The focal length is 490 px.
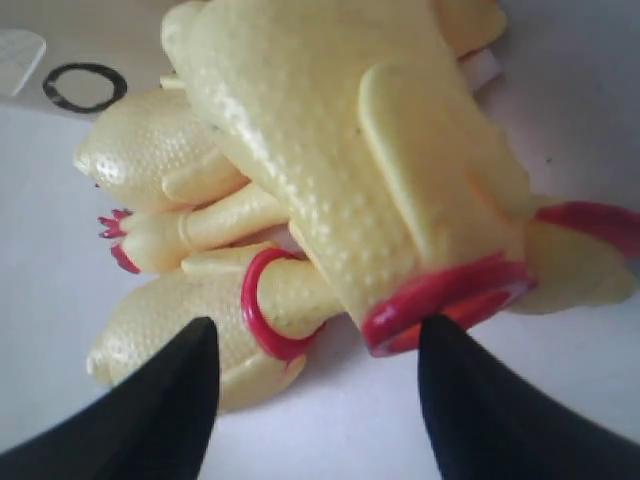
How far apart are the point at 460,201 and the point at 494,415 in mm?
55

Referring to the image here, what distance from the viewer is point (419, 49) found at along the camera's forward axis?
0.13m

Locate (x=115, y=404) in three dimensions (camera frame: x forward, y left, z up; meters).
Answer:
(0.079, 0.032, -0.029)

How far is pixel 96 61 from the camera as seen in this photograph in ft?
1.12

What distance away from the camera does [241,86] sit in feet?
0.44

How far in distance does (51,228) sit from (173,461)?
0.53 m

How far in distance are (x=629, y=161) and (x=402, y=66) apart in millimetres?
102

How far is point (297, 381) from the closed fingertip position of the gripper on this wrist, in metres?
0.16

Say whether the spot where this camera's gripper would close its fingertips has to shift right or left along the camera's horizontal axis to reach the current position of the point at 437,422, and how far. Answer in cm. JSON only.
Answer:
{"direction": "right", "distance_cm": 2.6}

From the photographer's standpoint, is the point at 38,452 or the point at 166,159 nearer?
the point at 38,452

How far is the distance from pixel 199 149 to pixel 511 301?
0.617 ft

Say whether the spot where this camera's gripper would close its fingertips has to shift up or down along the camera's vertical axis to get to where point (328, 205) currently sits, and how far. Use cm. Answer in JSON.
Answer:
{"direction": "up", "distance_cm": 3.6}

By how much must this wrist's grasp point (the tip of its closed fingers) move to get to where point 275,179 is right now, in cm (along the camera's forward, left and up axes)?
(1.4, 1.1, 4.3)

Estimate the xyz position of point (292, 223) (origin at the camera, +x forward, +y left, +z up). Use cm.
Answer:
(14.4, 0.8, -0.1)

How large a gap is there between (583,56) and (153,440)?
0.19 meters

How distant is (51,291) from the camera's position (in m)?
0.53

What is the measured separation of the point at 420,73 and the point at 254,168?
0.05 metres

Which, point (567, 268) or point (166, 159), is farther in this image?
point (166, 159)

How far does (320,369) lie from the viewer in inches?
10.32

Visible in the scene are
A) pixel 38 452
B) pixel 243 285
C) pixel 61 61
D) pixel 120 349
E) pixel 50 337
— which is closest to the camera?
pixel 38 452

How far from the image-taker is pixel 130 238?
0.31 m

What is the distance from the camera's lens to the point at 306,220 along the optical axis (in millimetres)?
131

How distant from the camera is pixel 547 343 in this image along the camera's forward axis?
0.19 m

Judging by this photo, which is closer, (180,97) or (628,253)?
(628,253)

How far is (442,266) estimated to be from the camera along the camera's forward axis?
116mm

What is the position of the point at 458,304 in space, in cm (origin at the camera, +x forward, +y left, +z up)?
(12.2, -3.5, -2.1)

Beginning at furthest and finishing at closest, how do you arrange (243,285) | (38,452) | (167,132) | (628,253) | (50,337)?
(50,337), (167,132), (243,285), (628,253), (38,452)
